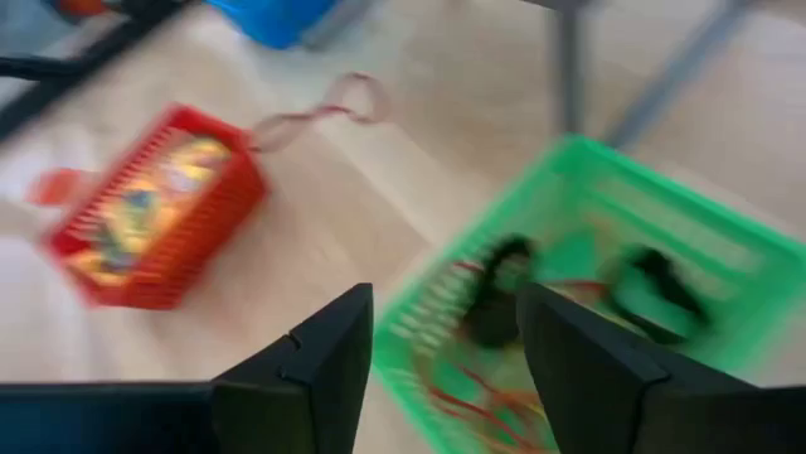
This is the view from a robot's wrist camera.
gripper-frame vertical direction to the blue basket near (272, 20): up
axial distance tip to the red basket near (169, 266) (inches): 6.6
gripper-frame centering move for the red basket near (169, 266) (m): left 0.181 and down 0.073
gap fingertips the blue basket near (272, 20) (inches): 16.5
